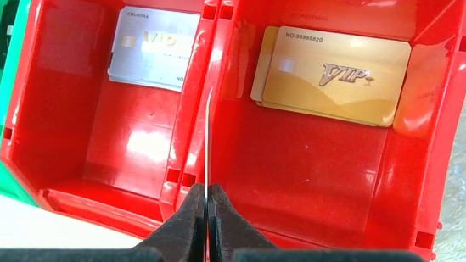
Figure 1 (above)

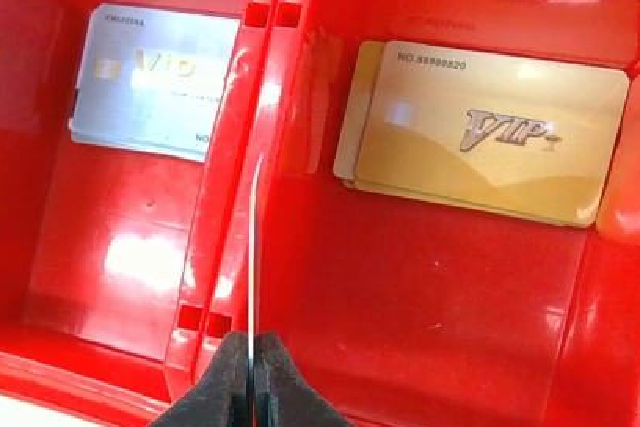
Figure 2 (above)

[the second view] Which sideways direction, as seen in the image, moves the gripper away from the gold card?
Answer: left
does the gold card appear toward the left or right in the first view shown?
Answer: right
